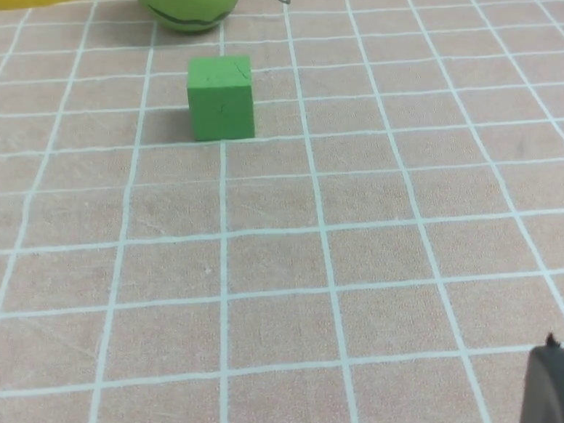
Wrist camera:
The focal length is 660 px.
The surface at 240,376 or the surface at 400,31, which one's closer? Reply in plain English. The surface at 240,376 is closer to the camera.
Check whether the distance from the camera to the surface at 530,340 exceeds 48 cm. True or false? False
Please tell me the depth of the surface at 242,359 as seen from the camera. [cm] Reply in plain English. Roughly 26.3 cm.
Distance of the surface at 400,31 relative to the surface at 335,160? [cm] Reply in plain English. Roughly 16.0 cm in a straight line.
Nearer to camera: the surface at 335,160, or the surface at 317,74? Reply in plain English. The closer one is the surface at 335,160.
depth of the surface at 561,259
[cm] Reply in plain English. Estimated at 29.7 cm.
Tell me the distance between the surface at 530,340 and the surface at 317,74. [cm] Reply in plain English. Estimated: 23.3 cm.
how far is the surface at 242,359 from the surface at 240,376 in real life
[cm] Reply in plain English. About 0.8 cm apart.
